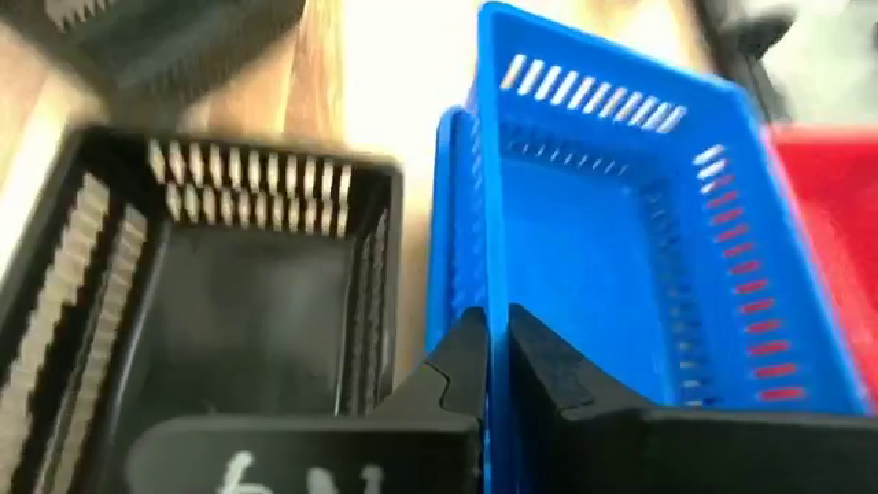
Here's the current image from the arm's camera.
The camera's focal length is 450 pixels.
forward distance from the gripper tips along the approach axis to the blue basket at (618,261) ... 9 centimetres
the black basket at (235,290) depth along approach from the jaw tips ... 9 centimetres
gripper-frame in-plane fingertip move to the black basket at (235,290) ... Left by 11 centimetres, then down by 4 centimetres
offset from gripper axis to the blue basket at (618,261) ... Right by 7 centimetres, then down by 2 centimetres
